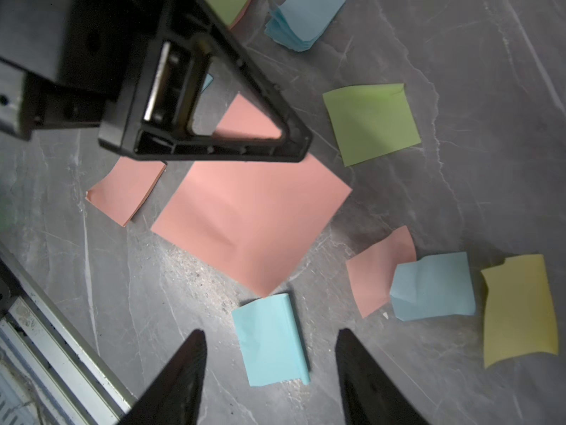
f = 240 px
Answer with one object name: which is closer to the gripper's fingertips, the green page at (369,111) or the blue page at (272,353)?
Options: the green page | the blue page
Answer: the blue page
If the robot picked up the blue page at (272,353), would it need to carry it left or right to reach the pink page at (371,267)?
Options: left | right
Answer: right
